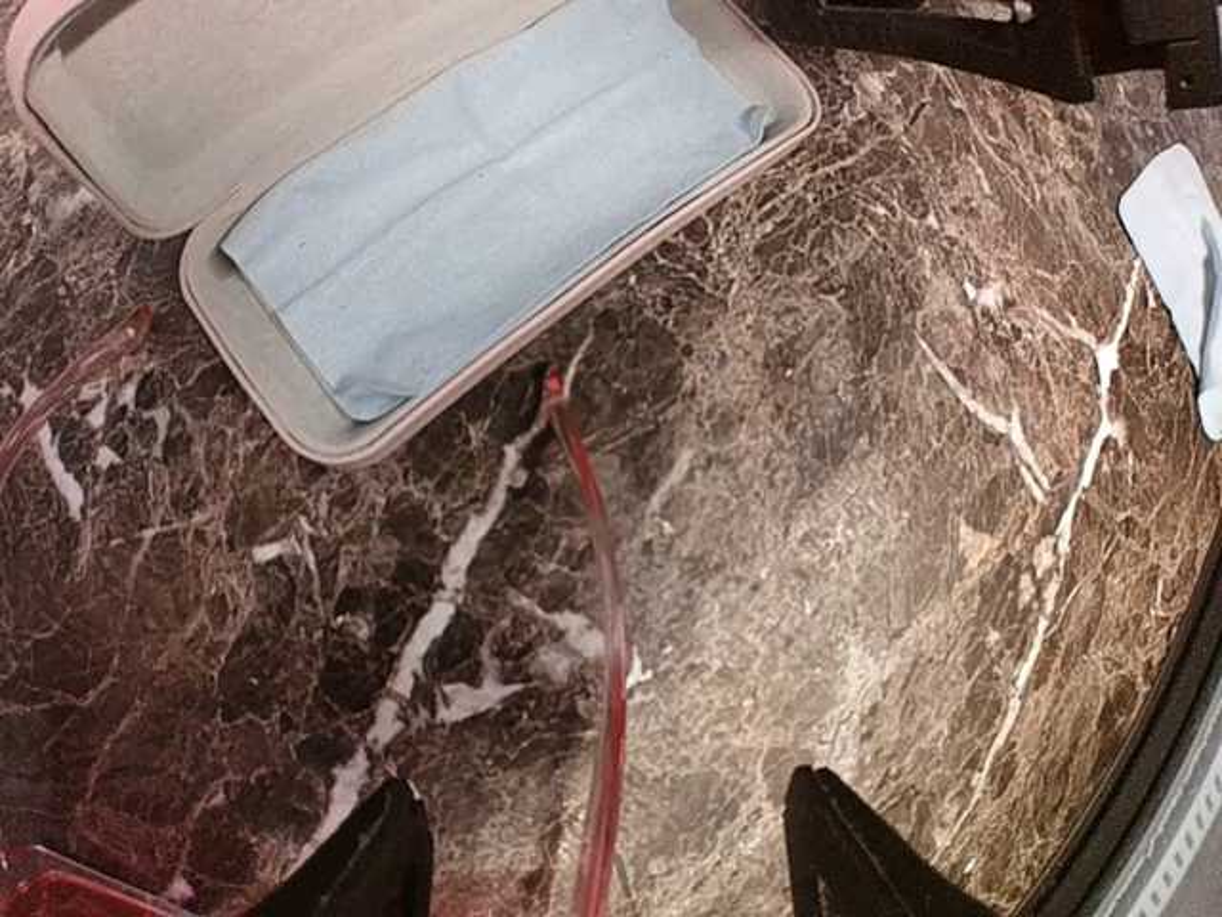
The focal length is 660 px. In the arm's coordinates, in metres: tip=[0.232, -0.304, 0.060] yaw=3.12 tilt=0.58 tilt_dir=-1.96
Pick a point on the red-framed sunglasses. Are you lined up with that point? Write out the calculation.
Red-framed sunglasses: at (613, 650)
Going straight down, the gripper lands at: (558, 724)
Gap right in the image ≈ 0.013 m
Gap up in the image ≈ 0.017 m
Image right, in the arm's axes = (cos(yaw), sin(yaw)) = (cos(3.12), sin(3.12)) = (-1.000, 0.022)
Image up, in the arm's axes = (-sin(yaw), cos(yaw)) = (-0.022, -1.000)
Move = gap right · image right + gap up · image up = 0.013 · (-1.000, 0.022) + 0.017 · (-0.022, -1.000) = (-0.013, -0.017) m
New position = tip + move = (0.232, -0.304) + (-0.013, -0.017) = (0.219, -0.321) m
Distance to move = √((-0.013)² + (-0.017)²) = 0.021 m
Lined up (within 0.02 m)? 0.021 ≥ 0.02, so no
